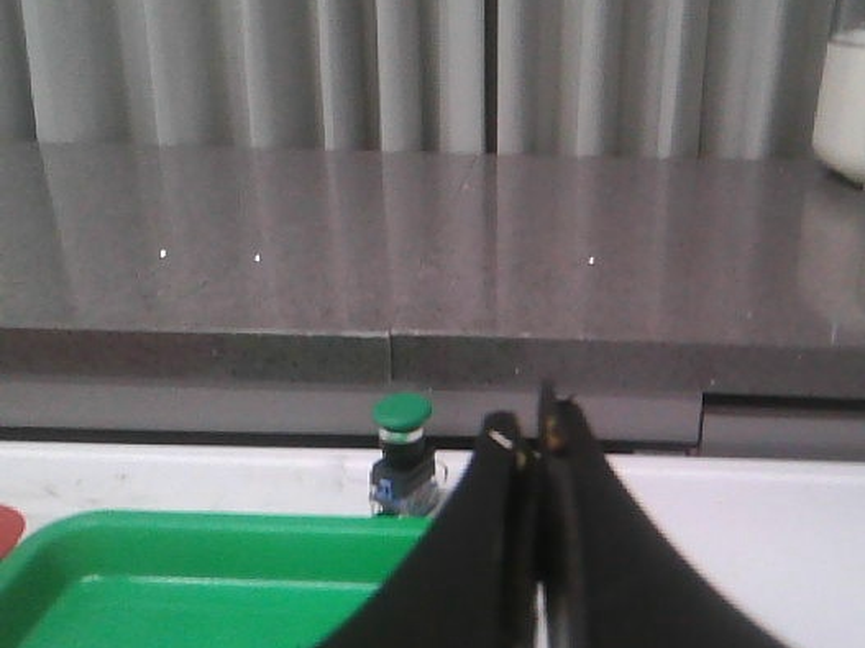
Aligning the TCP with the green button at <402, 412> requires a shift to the left.
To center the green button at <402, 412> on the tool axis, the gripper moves 0.078 metres left and 0.199 metres down.
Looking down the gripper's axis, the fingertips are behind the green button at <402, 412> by 0.336 metres.
